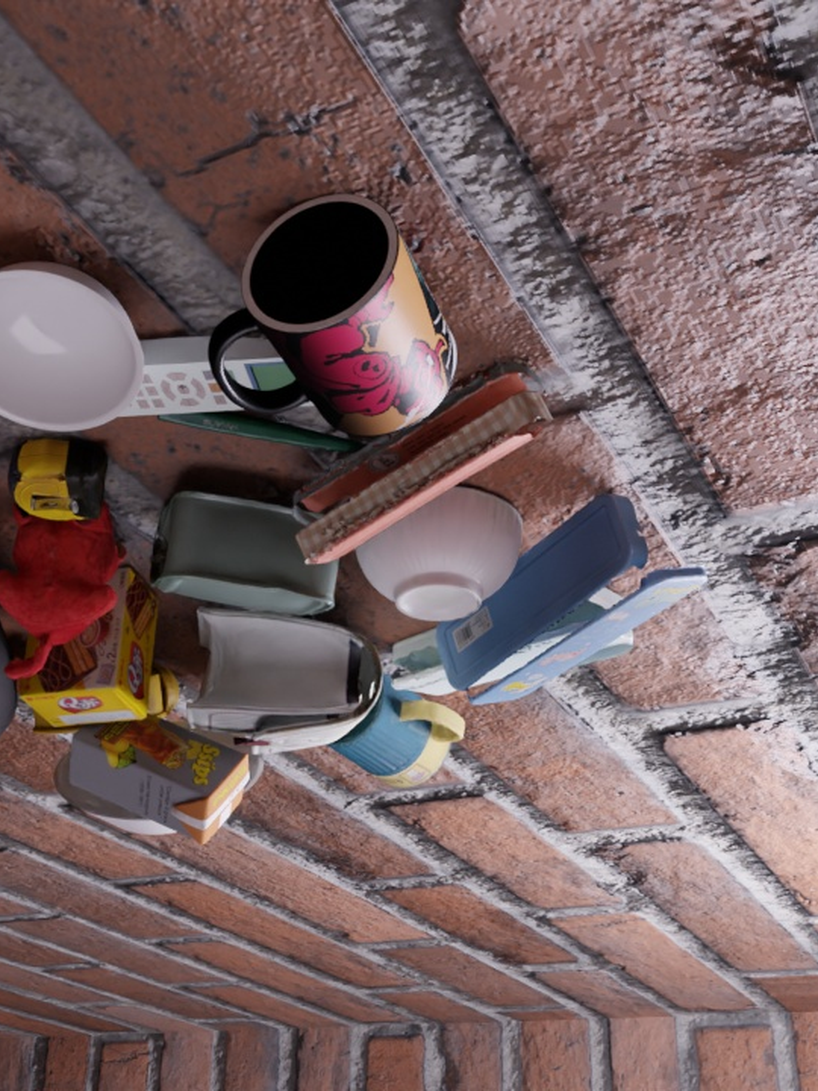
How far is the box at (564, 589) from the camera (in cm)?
98.5
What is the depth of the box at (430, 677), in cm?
110.4
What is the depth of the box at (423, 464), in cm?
85.1
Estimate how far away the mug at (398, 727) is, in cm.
120.5
